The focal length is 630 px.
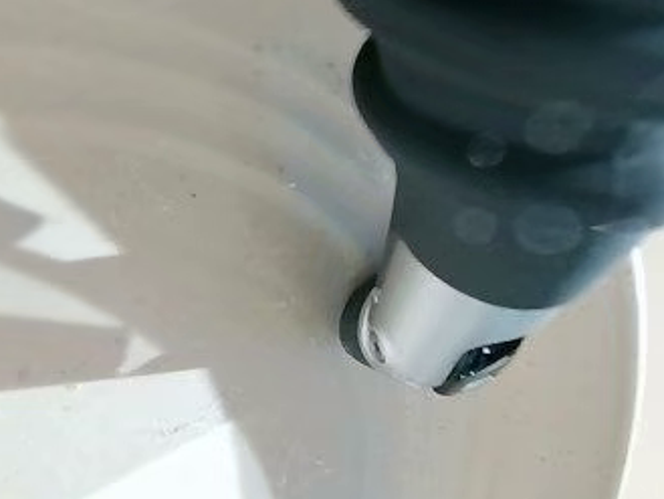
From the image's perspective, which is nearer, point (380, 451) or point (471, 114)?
point (471, 114)

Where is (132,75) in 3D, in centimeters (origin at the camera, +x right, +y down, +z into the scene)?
(-3.6, -3.1, 11.0)

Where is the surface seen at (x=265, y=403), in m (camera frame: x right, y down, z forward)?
(-0.015, 0.033, 0.136)

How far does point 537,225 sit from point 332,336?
5.8 centimetres

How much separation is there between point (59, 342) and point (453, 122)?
0.083m

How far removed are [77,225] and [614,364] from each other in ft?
0.403

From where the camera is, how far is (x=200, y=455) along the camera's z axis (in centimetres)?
13.3

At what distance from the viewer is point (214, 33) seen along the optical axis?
0.359 ft

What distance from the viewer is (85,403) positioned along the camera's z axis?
0.122m

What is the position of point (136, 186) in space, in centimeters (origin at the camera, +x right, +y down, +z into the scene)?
(-3.8, -1.2, 11.7)

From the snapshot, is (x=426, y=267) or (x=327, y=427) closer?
(x=426, y=267)

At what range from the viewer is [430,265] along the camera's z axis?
0.097m

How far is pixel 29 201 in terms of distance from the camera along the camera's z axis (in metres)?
0.110

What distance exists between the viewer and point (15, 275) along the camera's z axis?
111 millimetres

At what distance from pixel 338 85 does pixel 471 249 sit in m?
0.042

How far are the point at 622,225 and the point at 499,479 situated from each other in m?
0.088

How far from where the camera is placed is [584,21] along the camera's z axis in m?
0.073

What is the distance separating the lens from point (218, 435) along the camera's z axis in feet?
0.440

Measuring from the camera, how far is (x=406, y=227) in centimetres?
9.8

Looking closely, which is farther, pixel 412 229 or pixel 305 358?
pixel 305 358
